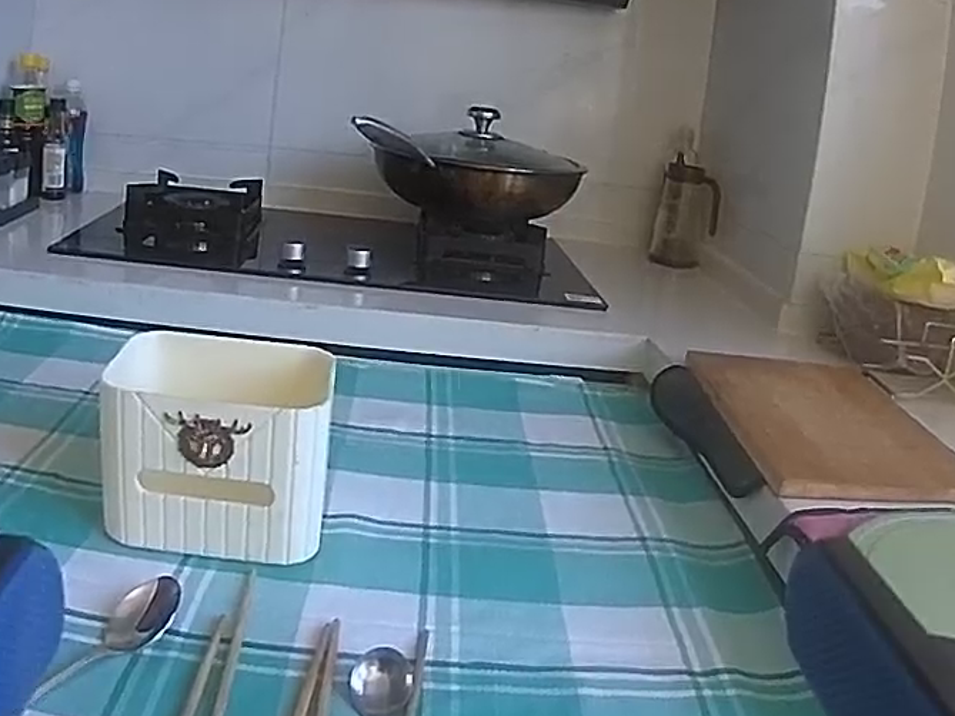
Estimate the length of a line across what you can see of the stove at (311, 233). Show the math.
Real span ≈ 72.2 cm
Edge pixels: (112, 212), (573, 261)
Span in pixels = √((573 - 112)² + (261 - 212)²) = 464 px
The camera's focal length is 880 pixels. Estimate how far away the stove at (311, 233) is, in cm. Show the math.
Distance = focal length × real span / span in pixels = 880 × 72.2 / 464 = 136.9 cm
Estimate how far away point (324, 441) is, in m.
0.595
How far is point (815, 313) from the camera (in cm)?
114.2
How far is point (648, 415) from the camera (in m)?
0.958
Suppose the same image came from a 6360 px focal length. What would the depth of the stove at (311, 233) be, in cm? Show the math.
Distance = focal length × real span / span in pixels = 6360 × 72.2 / 464 = 989.6 cm
